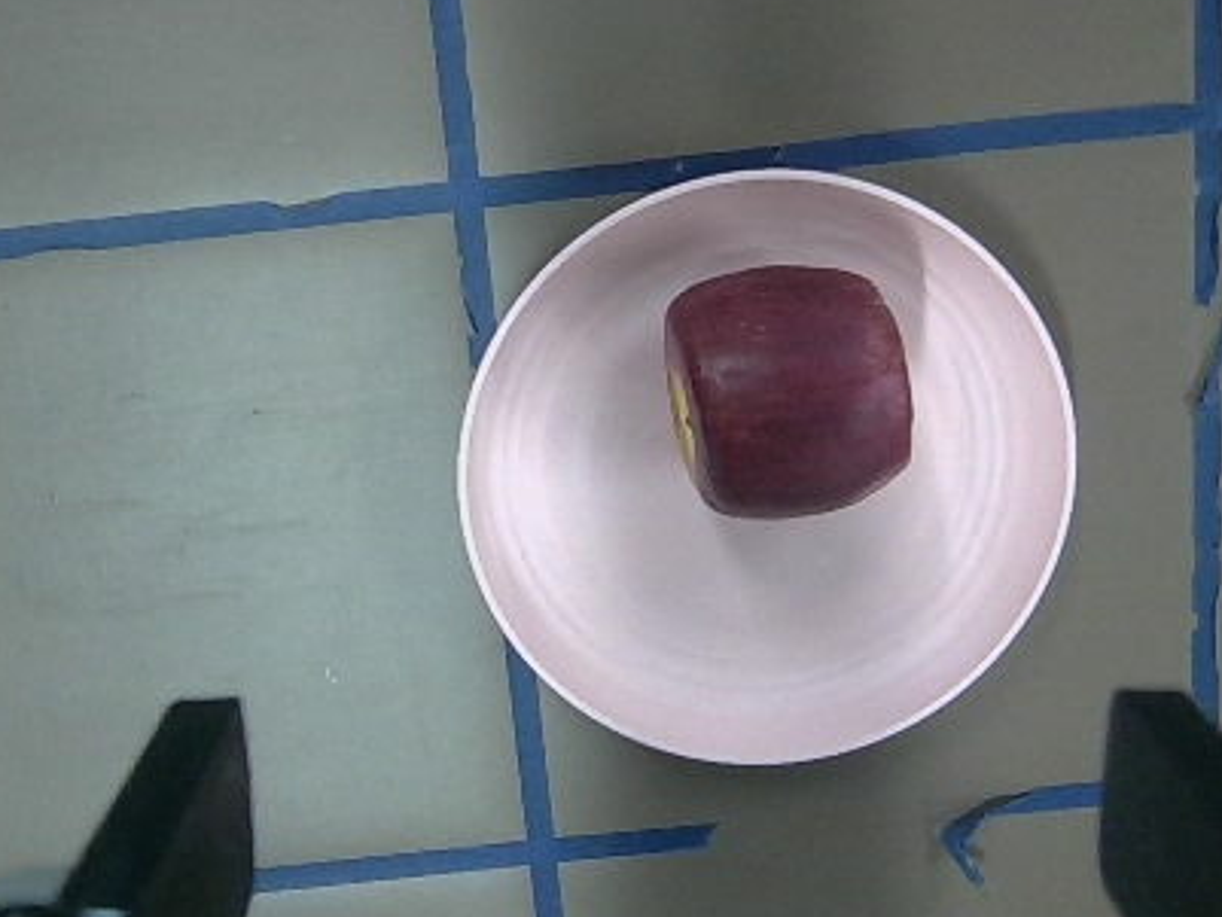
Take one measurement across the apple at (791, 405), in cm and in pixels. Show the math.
True size ≈ 7.5 cm
Edge pixels: (768, 262), (810, 515)
Size in the image = √((810 − 768)² + (515 − 262)²) = 256 px
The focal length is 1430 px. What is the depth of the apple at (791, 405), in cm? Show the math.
Depth = focal length × true size ÷ size in the image = 1430 × 7.5 ÷ 256 = 41.9 cm
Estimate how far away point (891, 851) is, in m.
0.520
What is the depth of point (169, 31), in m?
0.451
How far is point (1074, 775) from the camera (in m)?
0.514
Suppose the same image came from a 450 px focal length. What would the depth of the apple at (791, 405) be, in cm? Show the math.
Depth = focal length × true size ÷ size in the image = 450 × 7.5 ÷ 256 = 13.2 cm
